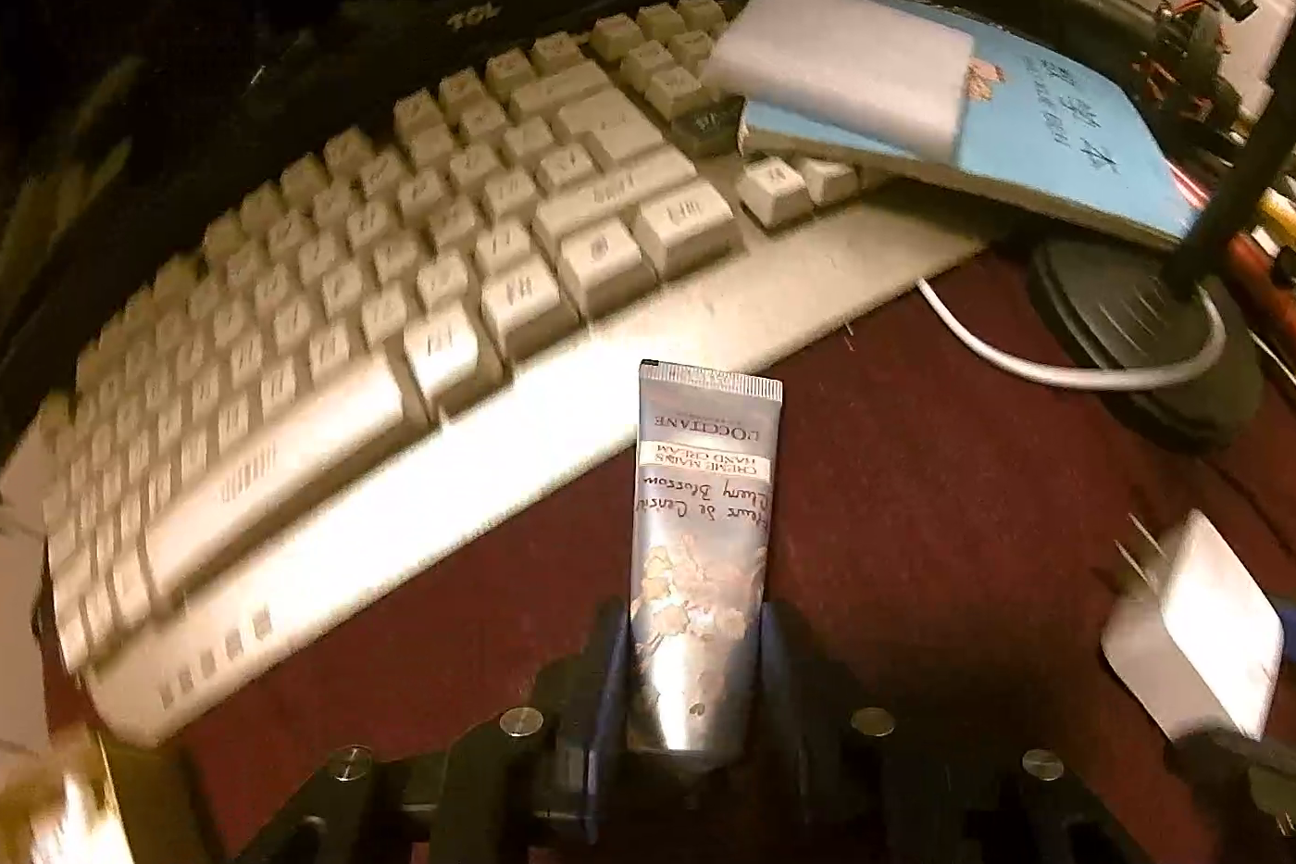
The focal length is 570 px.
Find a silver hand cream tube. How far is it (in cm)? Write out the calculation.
Pixel: (706, 430)
Edges: (632, 562), (763, 574)
Span in the image = √((763 - 632)² + (574 - 562)²) = 132 px
Actual span ≈ 2.8 cm
Depth = focal length × actual span / span in the image = 570 × 2.8 / 132 = 12.1 cm
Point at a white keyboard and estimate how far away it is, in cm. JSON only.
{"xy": [398, 345], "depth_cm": 12.9}
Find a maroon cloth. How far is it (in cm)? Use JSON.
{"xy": [953, 505], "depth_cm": 13.6}
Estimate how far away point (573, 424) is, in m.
0.14
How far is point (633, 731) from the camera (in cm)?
10.7
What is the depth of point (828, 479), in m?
0.14
